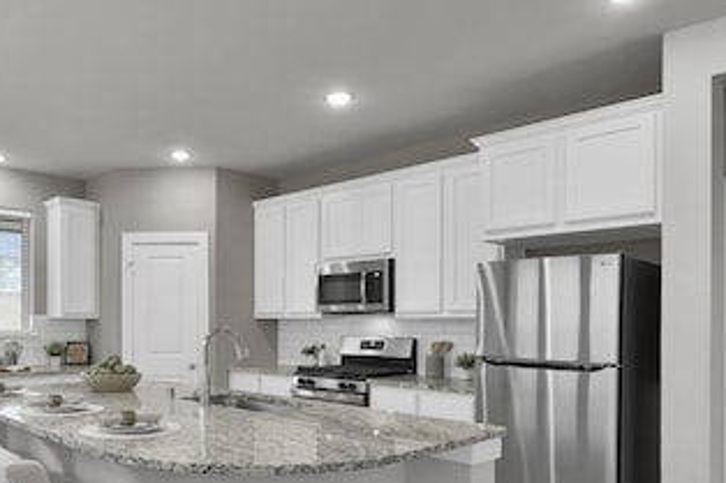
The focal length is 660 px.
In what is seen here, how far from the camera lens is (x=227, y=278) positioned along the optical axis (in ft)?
18.7

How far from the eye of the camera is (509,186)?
4.05 m

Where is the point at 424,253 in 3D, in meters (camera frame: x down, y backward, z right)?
(0.10, -4.79, 0.40)

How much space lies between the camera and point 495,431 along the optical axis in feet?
8.06

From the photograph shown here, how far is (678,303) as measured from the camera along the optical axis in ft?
10.7

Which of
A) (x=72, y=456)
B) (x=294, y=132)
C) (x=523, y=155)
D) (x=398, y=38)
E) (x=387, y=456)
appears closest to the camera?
(x=387, y=456)

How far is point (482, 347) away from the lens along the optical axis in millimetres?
3797

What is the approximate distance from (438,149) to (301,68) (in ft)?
6.00

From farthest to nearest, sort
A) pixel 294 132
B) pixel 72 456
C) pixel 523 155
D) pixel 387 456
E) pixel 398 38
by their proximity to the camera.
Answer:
pixel 294 132, pixel 523 155, pixel 398 38, pixel 72 456, pixel 387 456

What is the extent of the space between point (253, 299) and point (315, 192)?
1.19 metres

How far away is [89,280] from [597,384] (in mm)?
4310

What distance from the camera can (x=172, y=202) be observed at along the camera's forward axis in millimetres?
5728

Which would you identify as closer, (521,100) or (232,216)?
(521,100)

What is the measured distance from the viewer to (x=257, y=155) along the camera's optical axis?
548 cm

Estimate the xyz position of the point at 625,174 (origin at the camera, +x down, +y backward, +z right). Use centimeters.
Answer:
(-31, -361, 129)

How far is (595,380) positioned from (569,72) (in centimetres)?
166

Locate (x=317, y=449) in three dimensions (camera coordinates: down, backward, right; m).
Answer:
(0.67, -2.03, -0.15)

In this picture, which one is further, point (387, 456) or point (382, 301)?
point (382, 301)

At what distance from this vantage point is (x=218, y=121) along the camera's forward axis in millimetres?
4529

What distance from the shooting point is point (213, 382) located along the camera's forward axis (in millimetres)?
5623

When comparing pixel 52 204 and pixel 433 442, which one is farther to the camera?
pixel 52 204

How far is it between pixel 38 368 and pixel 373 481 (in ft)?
13.7

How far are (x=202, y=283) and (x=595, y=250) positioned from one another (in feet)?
10.1
